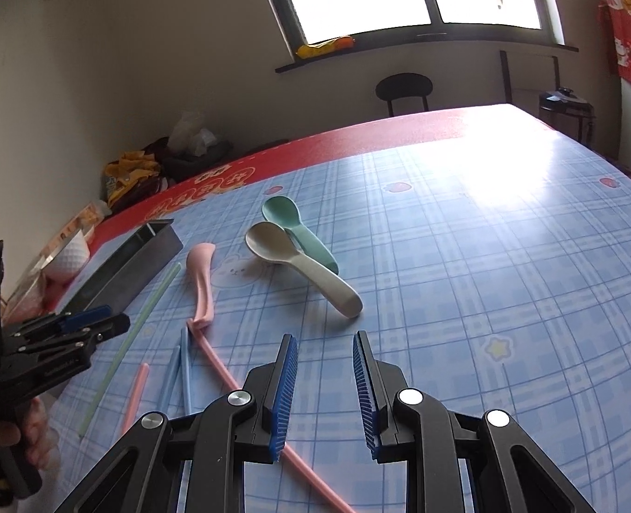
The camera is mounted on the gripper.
The pink chopstick at [222, 371] is how far from the beige spoon at [300, 265]?
A. 16.4 cm
B. 5.3 cm
C. 9.3 cm
D. 3.0 cm
C
What is the distance between pixel [197, 172] and pixel [283, 59], measured point to point?
A. 43.2 cm
B. 62.9 cm
B
Could you work out the distance between pixel [245, 342] and pixel [212, 350]?
A. 4.6 cm
B. 1.5 cm
C. 2.6 cm
D. 8.3 cm
C
Estimate depth: the beige spoon at [300, 265].
A. 51.1 cm
B. 32.7 cm
C. 20.9 cm
C
